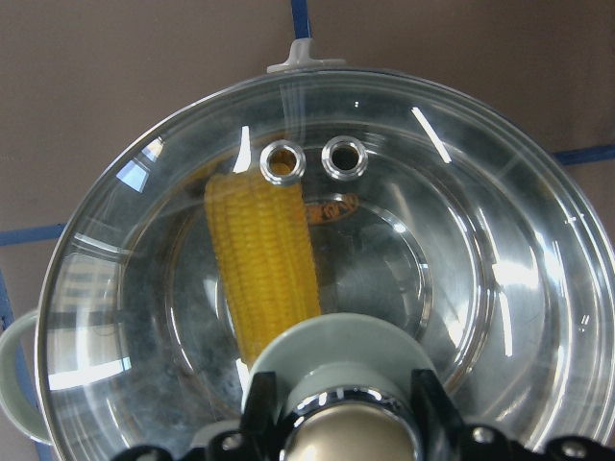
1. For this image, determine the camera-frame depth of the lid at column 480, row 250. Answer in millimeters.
About 244 millimeters from the camera.
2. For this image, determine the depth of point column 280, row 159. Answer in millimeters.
About 212 millimeters from the camera.
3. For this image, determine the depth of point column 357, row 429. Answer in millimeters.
About 123 millimeters from the camera.
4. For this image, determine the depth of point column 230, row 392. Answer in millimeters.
About 273 millimeters from the camera.
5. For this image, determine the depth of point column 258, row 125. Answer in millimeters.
About 190 millimeters from the camera.
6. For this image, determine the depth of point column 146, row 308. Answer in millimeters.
About 226 millimeters from the camera.
